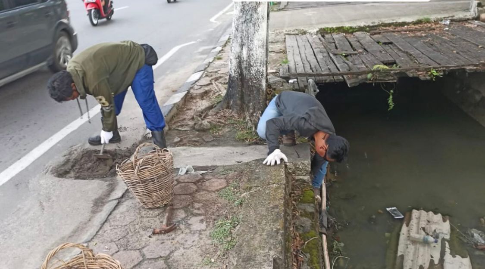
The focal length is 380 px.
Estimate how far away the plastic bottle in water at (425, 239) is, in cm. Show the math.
Edges: (409, 237), (438, 240)
True size ≈ 31.2 cm
Size in the image = √((438 − 409)² + (240 − 237)²) = 29 px
Depth = focal length × true size ÷ size in the image = 380 × 31.2 ÷ 29 = 408.8 cm
